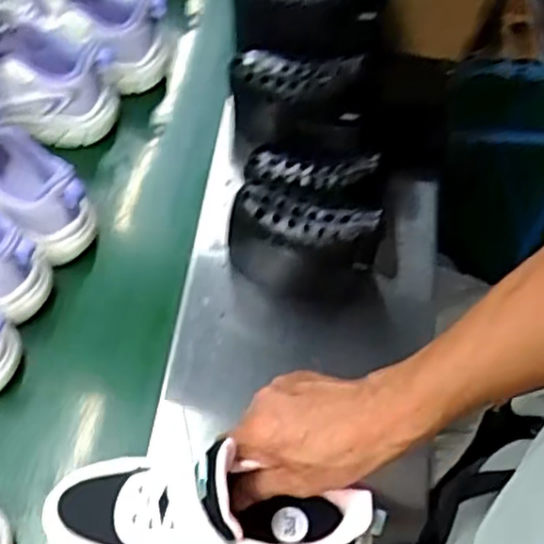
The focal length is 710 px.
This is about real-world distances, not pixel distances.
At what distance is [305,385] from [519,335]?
0.139m

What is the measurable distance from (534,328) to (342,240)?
0.629ft

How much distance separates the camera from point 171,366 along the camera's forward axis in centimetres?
64.1

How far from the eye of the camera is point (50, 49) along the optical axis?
30.33 inches

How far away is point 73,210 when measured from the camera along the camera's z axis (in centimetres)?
65.2

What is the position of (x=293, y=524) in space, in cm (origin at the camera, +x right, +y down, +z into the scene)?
(1.4, 19.3, 54.2)

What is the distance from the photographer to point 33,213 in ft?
2.110

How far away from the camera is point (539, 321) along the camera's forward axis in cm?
44.5

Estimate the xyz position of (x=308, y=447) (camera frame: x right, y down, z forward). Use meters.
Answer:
(0.022, 0.117, 0.476)

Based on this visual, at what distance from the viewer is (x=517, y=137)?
47.28 inches

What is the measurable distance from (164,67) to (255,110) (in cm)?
15.6

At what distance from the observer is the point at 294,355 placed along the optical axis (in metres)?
0.683

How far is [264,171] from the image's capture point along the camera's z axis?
720 mm

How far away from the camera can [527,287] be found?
1.486 ft

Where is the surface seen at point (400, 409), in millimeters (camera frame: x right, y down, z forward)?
(78, 89, 469)
